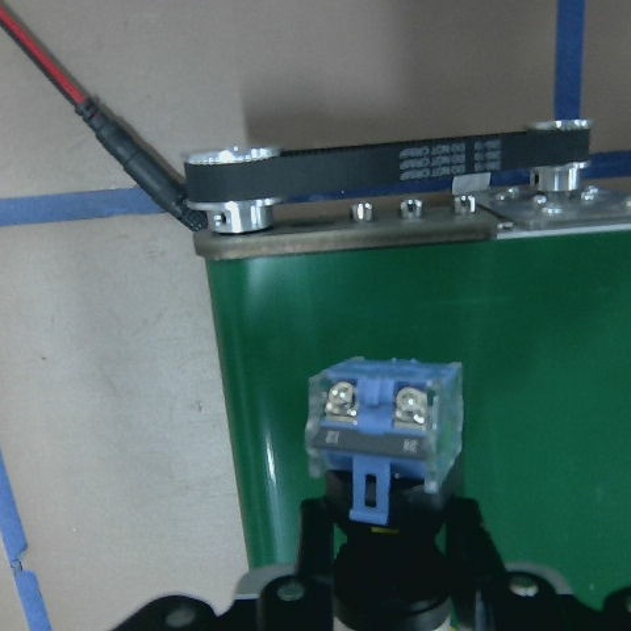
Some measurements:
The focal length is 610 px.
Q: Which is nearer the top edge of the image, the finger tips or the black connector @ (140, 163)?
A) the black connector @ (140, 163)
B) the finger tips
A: A)
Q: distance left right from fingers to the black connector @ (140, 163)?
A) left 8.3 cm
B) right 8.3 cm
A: A)
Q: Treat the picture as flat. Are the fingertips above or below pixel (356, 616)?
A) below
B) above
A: B)
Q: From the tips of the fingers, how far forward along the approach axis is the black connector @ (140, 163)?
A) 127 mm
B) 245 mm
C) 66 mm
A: C)
